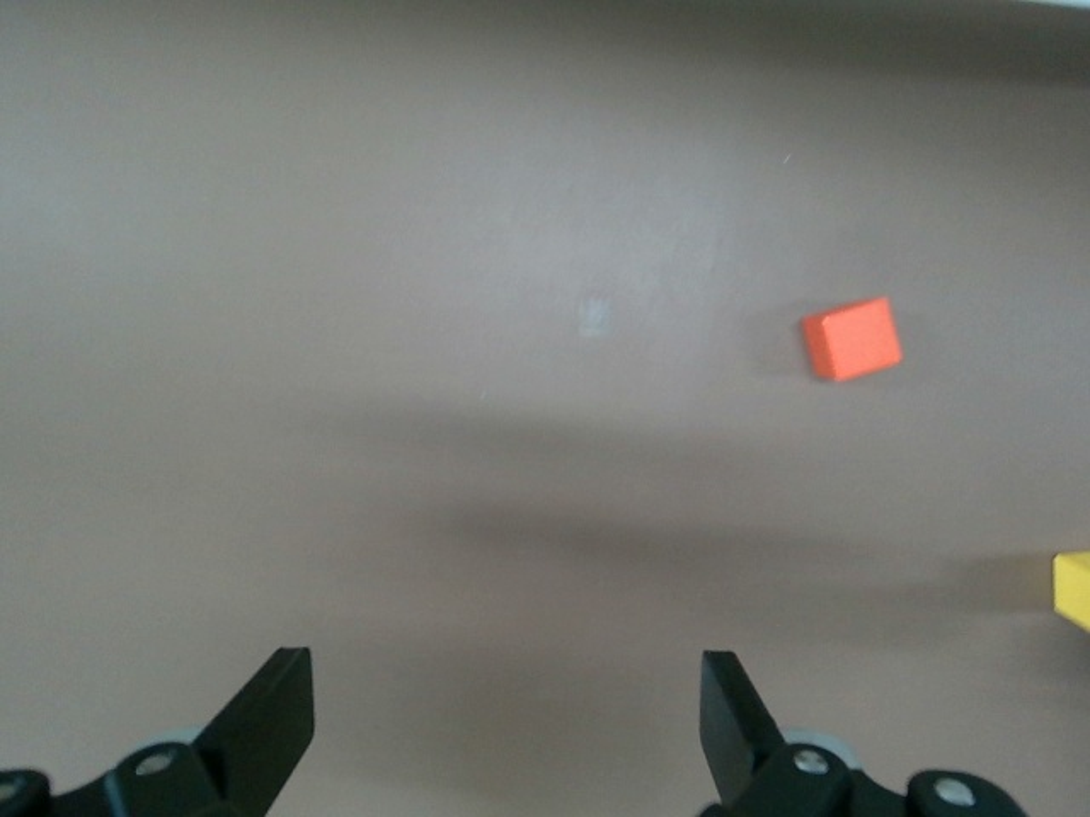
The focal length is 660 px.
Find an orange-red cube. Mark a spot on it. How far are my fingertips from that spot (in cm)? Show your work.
Where the fingertips would meet: at (508, 665), depth ≈ 16.4 cm
Orange-red cube: at (854, 341), depth ≈ 48.8 cm
Forward = object depth - fingertip depth = 48.8 - 16.4 = 32.4 cm
Right of the fingertips ≈ 23.6 cm
Down from the fingertips ≈ -11.8 cm
Distance = √(forward² + right² + down²) = √(32.4² + 23.6² + (-11.8)²) = 41.8 cm
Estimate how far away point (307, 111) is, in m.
0.527
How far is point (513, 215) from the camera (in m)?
0.531
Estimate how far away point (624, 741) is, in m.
0.594
